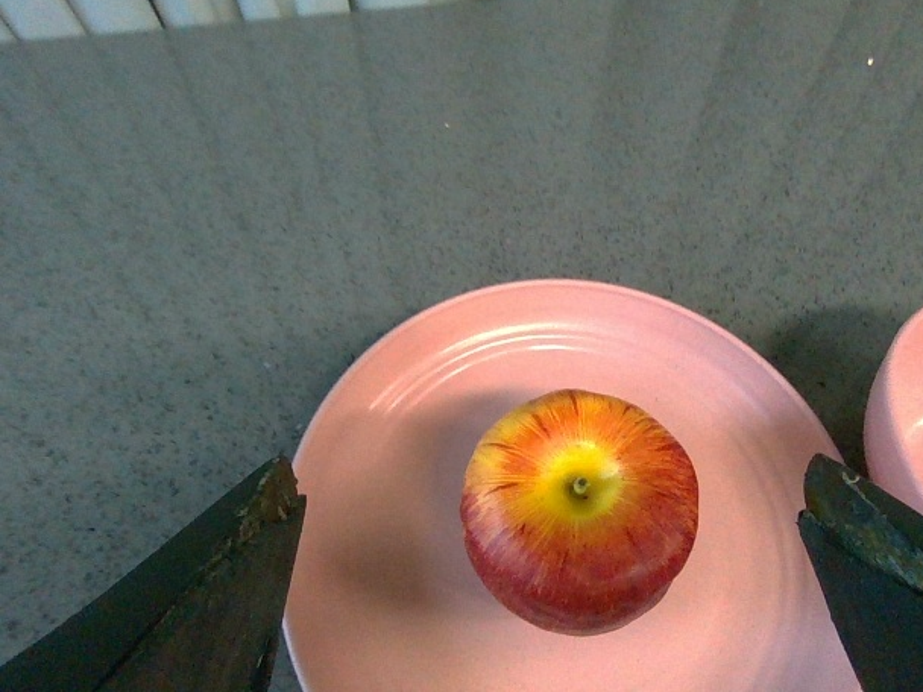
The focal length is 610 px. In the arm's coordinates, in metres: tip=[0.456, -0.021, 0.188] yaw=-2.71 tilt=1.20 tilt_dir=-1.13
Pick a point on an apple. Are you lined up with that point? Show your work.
Apple: at (579, 509)
Going straight down, the gripper lands at: (517, 595)
Offset right in the image ≈ 0.017 m
Offset up in the image ≈ 0.020 m
Image right, in the arm's axes = (cos(yaw), sin(yaw)) = (cos(-2.71), sin(-2.71)) = (-0.908, -0.418)
Image up, in the arm's axes = (-sin(yaw), cos(yaw)) = (0.418, -0.908)
Move = offset right × image right + offset up × image up = 0.017 × (-0.908, -0.418) + 0.020 × (0.418, -0.908) = (-0.007, -0.025) m
New position = tip + move = (0.456, -0.021) + (-0.007, -0.025) = (0.449, -0.046) m
Distance to move = √((-0.007)² + (-0.025)²) = 0.026 m
Lined up (within 0.02 m)? 0.026 ≥ 0.02, so no
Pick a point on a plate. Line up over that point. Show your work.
Plate: at (389, 607)
Going straight down, the gripper lands at: (517, 595)
Offset right in the image ≈ -0.041 m
Offset up in the image ≈ 0.010 m
Image right, in the arm's axes = (cos(yaw), sin(yaw)) = (cos(-2.71), sin(-2.71)) = (-0.908, -0.418)
Image up, in the arm's axes = (-sin(yaw), cos(yaw)) = (0.418, -0.908)
Move = offset right × image right + offset up × image up = -0.041 × (-0.908, -0.418) + 0.010 × (0.418, -0.908) = (0.041, 0.008) m
New position = tip + move = (0.456, -0.021) + (0.041, 0.008) = (0.497, -0.013) m
Distance to move = √(0.041² + 0.008²) = 0.042 m
Lined up before the move (within 0.02 m)? 0.042 ≥ 0.02, so no
